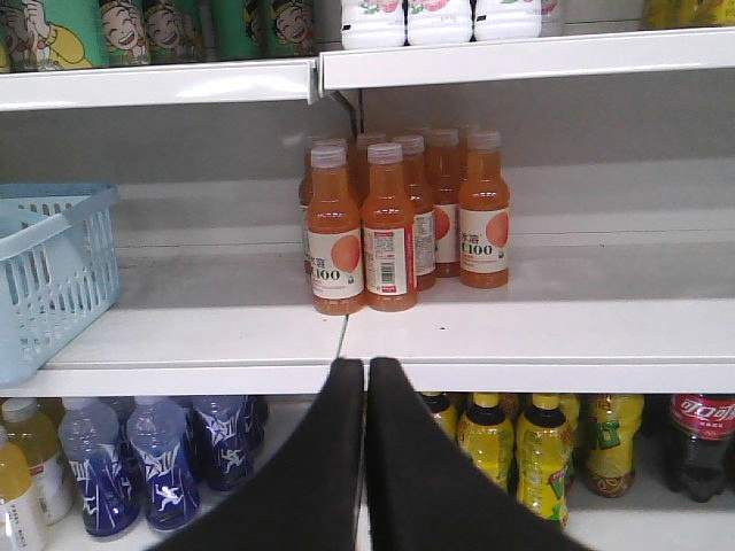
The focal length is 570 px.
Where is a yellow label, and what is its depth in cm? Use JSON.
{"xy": [613, 418], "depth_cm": 72.8}
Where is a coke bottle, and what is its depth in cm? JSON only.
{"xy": [701, 431], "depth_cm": 71.9}
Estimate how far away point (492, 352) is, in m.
0.584
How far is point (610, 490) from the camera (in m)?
0.764
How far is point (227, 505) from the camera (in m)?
0.066
